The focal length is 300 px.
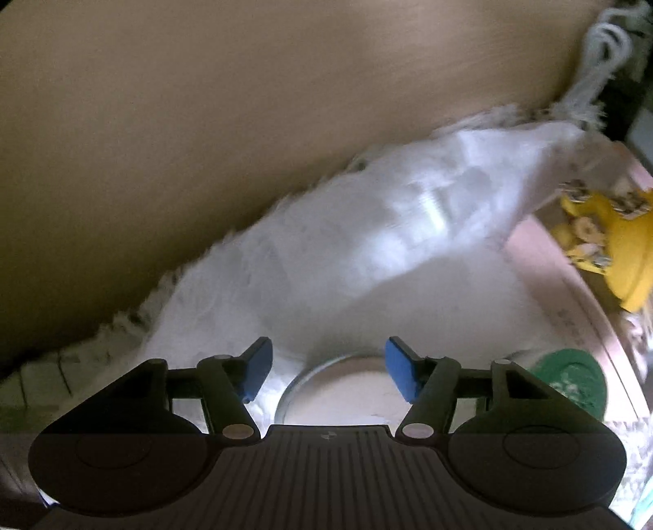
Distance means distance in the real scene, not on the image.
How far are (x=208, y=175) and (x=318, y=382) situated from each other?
0.394ft

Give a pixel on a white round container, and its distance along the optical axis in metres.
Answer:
(335, 391), 0.156 metres

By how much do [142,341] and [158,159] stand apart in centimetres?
8.5

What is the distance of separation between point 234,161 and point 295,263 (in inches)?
2.29

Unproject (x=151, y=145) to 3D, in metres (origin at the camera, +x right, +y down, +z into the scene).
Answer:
(-0.071, -0.050, 0.101)

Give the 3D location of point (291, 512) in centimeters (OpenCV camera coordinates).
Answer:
(-0.6, 4.0, 3.9)

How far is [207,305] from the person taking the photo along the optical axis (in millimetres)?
136

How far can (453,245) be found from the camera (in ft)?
0.662

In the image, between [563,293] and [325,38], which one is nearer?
[325,38]

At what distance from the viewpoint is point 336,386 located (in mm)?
158

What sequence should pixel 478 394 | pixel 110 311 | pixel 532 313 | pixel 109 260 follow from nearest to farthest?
pixel 478 394, pixel 109 260, pixel 110 311, pixel 532 313

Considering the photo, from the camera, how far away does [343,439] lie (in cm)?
5.9

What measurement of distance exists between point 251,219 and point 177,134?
69mm

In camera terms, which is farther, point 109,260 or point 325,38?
point 109,260

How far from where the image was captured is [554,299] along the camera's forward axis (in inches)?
6.56

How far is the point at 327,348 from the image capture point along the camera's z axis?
0.179 metres

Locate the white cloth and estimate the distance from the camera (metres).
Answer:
[408, 253], 0.186 metres

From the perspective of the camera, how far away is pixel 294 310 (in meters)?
0.162

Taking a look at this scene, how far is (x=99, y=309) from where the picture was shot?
5.65 inches
